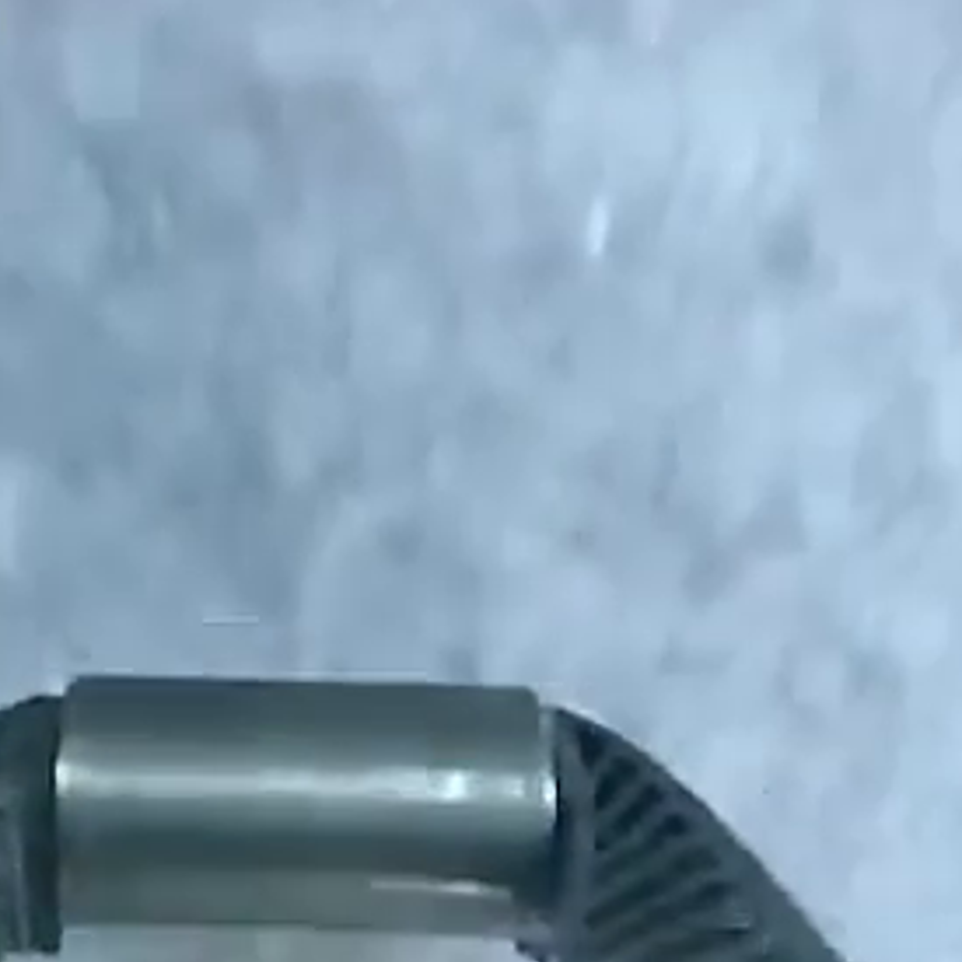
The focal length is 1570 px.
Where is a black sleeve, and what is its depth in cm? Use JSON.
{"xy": [306, 809], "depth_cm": 11.0}
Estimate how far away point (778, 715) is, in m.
0.142
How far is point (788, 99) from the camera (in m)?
0.133
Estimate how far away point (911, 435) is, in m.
0.137
